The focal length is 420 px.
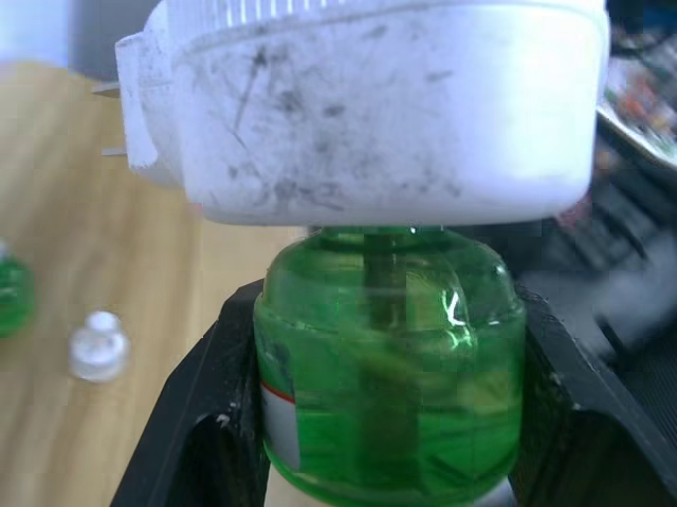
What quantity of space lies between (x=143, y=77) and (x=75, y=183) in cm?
33.3

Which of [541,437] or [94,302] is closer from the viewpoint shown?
[541,437]

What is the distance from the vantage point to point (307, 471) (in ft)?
0.20

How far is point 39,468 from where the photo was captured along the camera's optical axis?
0.662ft

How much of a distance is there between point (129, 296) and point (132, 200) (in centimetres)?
10.3

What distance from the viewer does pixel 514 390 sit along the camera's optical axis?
63mm

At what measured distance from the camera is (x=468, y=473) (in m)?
0.06

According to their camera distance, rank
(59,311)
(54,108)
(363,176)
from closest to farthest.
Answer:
(363,176) < (59,311) < (54,108)

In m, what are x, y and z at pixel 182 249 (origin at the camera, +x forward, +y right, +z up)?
(0.337, -0.125, 0.001)

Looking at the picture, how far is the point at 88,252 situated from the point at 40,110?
0.18 meters

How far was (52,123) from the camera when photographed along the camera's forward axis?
0.38 meters

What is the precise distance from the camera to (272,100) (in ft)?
0.17

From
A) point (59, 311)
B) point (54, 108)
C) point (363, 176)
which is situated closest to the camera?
point (363, 176)

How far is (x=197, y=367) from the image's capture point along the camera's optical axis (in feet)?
0.21

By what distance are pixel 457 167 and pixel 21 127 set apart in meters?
0.43

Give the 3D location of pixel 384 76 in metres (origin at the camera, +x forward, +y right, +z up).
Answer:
(0.047, 0.005, 0.020)

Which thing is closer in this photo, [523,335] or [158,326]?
[523,335]

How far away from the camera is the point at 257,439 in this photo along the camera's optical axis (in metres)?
0.06

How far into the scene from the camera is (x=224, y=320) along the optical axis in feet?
0.23

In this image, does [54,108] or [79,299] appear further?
[54,108]

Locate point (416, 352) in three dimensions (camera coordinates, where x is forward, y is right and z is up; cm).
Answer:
(5.5, 1.0, -1.3)

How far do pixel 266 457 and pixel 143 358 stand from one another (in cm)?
22.6

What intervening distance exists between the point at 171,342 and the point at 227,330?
0.23 metres
